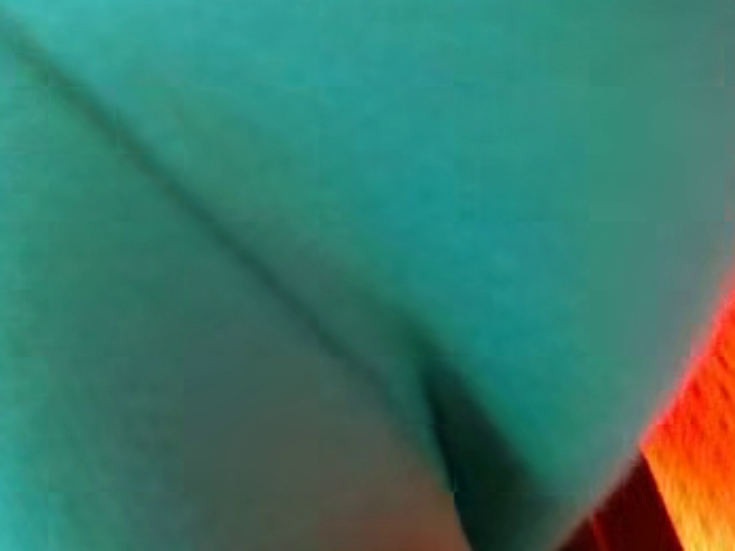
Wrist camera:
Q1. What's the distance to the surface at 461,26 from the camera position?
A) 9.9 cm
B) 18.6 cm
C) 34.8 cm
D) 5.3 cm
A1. D)

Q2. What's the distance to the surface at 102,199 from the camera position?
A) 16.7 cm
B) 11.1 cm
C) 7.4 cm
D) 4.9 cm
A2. D)

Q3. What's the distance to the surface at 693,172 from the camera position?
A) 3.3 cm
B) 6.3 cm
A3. B)

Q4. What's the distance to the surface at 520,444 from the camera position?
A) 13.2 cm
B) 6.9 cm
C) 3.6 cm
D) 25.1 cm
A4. B)

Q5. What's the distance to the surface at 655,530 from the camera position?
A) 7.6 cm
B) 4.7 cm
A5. A)

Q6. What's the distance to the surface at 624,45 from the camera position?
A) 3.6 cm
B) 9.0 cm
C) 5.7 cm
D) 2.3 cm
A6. C)

